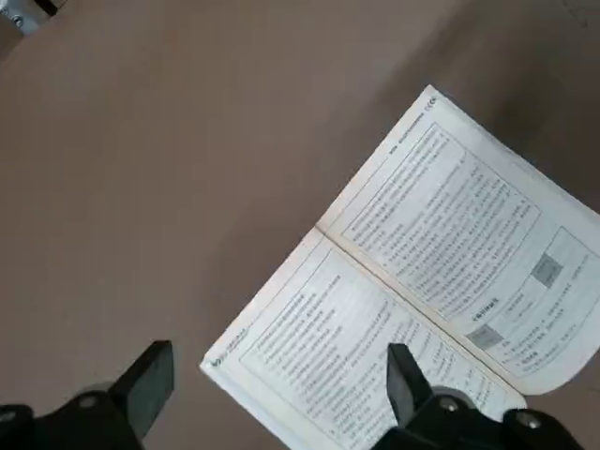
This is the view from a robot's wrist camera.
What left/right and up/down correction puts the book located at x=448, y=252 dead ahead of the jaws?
13.3 cm right / 1.1 cm up
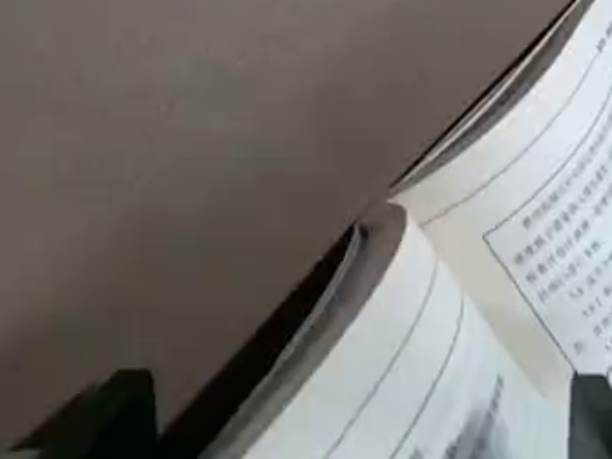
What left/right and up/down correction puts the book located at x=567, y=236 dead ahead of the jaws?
5.5 cm right / 1.9 cm up
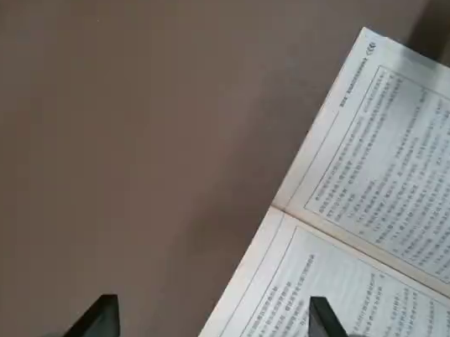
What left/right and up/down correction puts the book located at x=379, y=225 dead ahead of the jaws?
11.5 cm right / 1.8 cm up
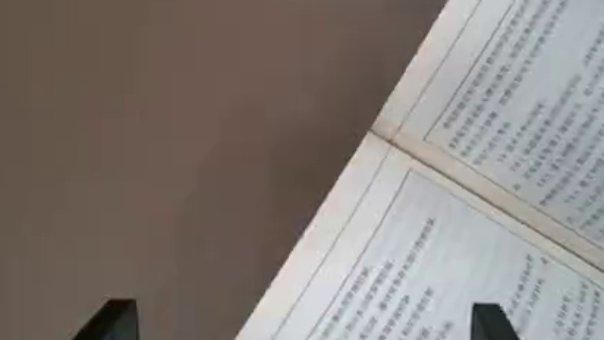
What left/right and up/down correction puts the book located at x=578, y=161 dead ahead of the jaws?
11.2 cm right / 2.3 cm up
